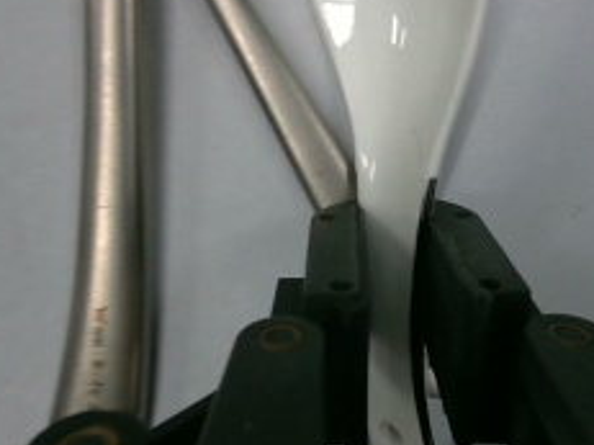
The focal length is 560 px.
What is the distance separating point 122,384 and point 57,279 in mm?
25

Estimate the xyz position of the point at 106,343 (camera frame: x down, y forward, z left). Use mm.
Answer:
(24, 116, 38)

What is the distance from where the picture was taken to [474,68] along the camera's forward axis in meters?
0.108

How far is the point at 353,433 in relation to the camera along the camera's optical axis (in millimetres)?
74

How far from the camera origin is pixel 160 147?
11.4 cm

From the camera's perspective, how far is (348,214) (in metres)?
0.092

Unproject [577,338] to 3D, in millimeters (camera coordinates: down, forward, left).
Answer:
(14, 66, -34)

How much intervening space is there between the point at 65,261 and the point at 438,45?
84mm

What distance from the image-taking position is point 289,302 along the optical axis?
8.2 cm

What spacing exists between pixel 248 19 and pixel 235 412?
0.077m

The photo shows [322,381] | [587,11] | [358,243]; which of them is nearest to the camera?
[322,381]

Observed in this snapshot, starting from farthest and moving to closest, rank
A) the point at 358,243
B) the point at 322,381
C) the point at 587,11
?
1. the point at 587,11
2. the point at 358,243
3. the point at 322,381

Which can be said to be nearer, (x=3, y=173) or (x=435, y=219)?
(x=435, y=219)

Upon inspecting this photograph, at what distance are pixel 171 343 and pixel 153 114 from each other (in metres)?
0.047

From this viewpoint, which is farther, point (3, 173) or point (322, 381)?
point (3, 173)

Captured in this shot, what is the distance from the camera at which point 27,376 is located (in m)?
0.122

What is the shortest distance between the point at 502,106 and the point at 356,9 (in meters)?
0.038

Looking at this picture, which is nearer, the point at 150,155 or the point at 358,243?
the point at 358,243

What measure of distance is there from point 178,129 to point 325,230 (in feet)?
0.140

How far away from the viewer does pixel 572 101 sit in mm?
108

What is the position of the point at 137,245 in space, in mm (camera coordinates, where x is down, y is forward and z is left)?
(5, 114, 31)

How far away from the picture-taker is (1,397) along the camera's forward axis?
0.402 feet

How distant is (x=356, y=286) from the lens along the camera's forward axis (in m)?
0.074
